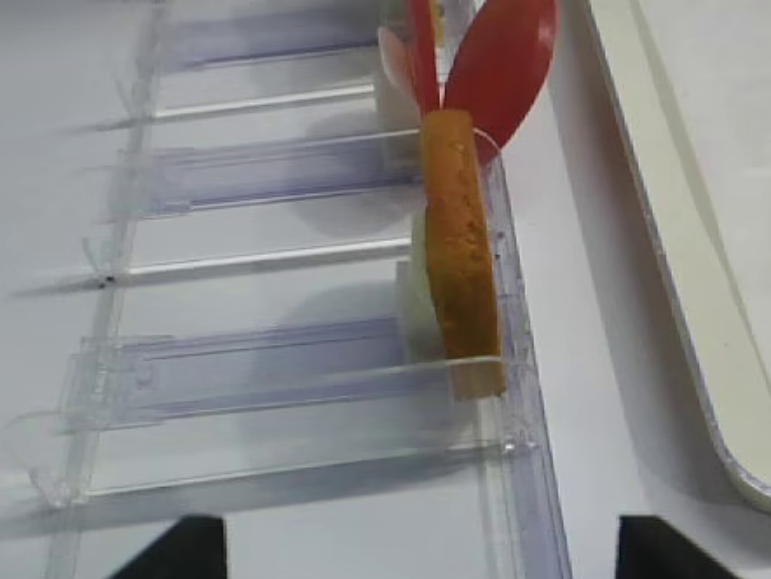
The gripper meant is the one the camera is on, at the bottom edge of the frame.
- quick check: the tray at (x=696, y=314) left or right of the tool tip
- Right
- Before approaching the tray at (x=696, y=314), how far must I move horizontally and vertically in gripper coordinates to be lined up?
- Right 0.109 m / down 0.028 m
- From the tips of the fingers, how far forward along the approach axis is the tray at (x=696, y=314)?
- 0.215 m
